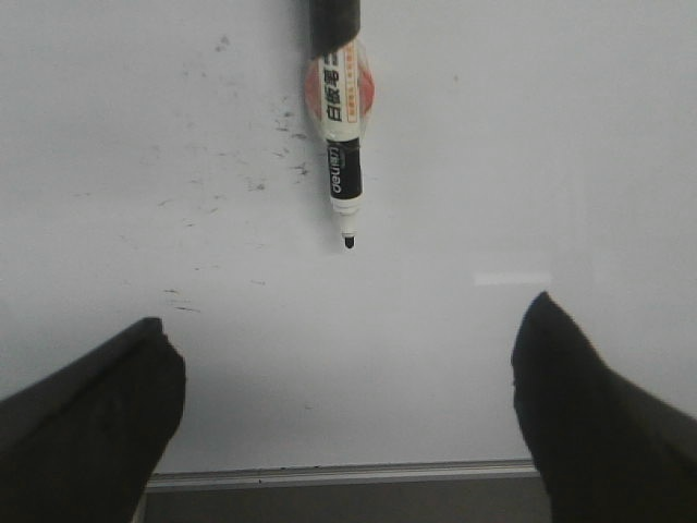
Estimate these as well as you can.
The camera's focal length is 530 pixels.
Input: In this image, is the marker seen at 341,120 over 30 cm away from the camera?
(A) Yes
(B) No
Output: B
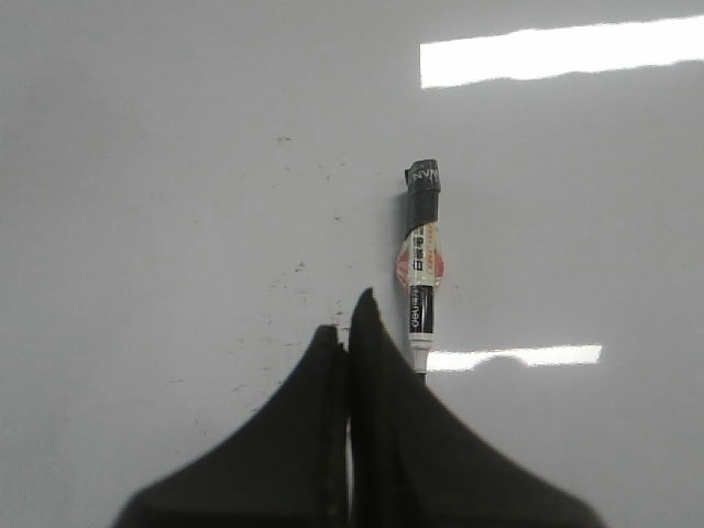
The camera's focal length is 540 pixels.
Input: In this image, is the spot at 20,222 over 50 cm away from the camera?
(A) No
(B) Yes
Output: A
